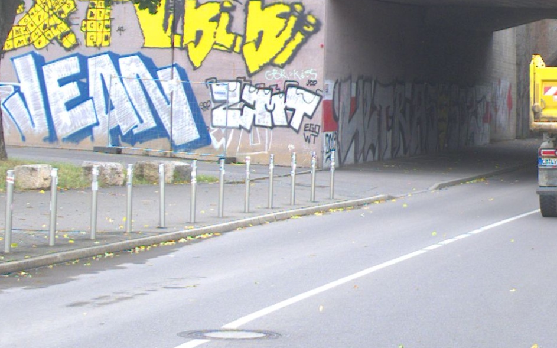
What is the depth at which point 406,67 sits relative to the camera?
58366 mm

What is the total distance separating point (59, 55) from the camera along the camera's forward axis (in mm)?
54106

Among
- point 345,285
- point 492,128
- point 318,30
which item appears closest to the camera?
point 345,285

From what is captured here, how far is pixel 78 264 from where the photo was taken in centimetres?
2267

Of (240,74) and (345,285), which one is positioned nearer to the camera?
(345,285)

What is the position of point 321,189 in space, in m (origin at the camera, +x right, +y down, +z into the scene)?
(0.87, 0.31, 41.36)

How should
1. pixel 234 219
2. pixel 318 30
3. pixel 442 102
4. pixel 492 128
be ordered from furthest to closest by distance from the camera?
pixel 492 128, pixel 442 102, pixel 318 30, pixel 234 219

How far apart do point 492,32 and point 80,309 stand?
57.1 metres

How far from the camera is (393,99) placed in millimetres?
56687

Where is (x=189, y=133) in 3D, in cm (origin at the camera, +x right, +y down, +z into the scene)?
(-230, -106, 5264)

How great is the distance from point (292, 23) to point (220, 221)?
21712 mm

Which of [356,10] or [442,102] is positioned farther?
[442,102]

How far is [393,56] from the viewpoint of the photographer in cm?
5654

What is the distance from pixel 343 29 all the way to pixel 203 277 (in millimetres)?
30226

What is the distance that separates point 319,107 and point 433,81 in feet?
40.9

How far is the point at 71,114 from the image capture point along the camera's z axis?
54.0 metres

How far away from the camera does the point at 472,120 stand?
6951 centimetres

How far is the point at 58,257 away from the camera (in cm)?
2234

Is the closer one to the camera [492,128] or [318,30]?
[318,30]

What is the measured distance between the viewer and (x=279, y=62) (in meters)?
51.4

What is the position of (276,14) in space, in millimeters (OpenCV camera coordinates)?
(-66, -4025, 51388)

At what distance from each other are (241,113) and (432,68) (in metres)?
11.8

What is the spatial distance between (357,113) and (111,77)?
262 inches
